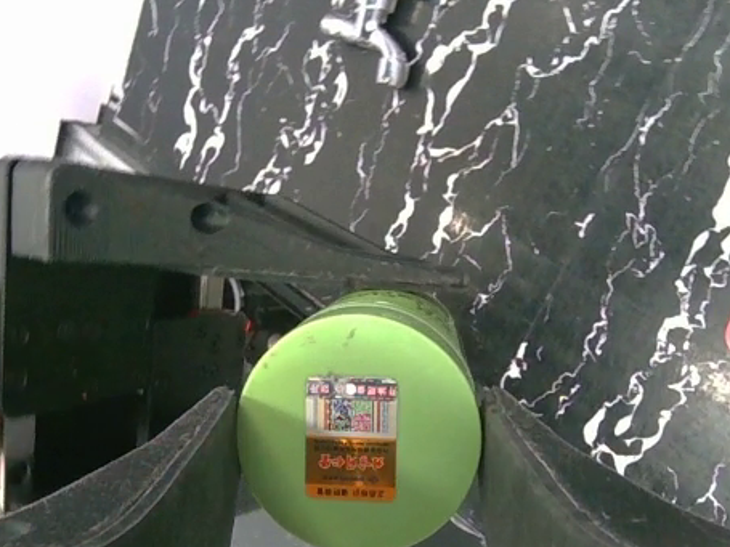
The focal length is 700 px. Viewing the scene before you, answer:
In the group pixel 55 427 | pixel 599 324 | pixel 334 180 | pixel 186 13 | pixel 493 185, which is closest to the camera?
pixel 55 427

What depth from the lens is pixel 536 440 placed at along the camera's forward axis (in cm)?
10.9

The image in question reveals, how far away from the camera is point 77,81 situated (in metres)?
0.771

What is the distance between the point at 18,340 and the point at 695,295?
36.2 cm

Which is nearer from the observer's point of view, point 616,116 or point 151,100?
point 616,116

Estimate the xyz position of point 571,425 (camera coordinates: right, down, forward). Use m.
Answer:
(0.135, 0.099, 0.447)

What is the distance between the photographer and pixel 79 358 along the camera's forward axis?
177mm

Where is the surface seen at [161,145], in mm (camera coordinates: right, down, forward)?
(-202, -127, 698)

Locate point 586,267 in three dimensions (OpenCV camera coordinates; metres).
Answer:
(0.140, -0.004, 0.439)

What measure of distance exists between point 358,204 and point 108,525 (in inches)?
18.93

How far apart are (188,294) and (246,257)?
0.144 feet

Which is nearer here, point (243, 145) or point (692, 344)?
point (692, 344)

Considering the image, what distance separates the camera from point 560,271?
0.449 meters

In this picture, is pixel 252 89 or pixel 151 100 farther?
pixel 151 100

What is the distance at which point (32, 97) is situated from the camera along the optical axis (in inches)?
29.38

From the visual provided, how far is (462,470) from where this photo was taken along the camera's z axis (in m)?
0.136

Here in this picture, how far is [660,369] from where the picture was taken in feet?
1.352

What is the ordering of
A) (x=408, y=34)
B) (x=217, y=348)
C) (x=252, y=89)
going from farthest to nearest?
(x=252, y=89)
(x=408, y=34)
(x=217, y=348)

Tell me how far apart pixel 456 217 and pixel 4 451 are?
0.373 m

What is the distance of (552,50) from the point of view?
17.63 inches

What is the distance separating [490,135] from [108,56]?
0.466m

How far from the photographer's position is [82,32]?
741 mm

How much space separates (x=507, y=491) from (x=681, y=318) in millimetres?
332
